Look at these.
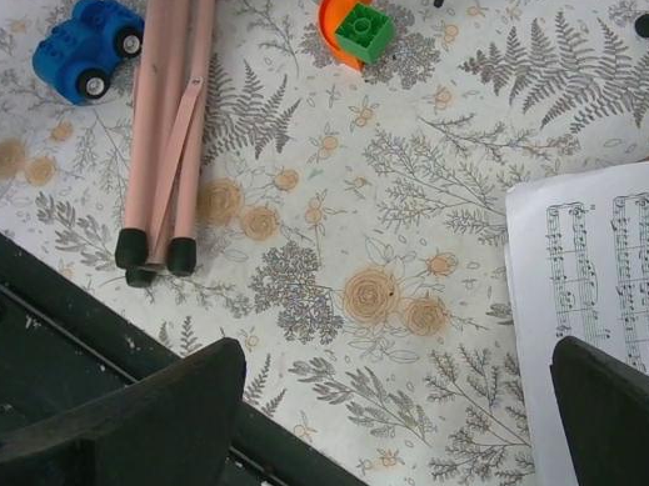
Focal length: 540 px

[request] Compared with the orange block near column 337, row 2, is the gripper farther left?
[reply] No.
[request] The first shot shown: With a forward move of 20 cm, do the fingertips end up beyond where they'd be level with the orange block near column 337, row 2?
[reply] No.
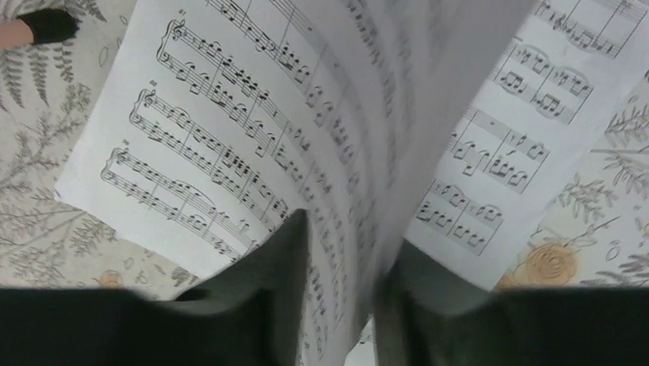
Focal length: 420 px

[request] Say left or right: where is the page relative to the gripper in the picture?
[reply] Right.
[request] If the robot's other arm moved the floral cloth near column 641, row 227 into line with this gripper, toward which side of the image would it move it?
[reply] Left.
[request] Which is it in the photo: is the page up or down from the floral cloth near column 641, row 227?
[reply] Up.
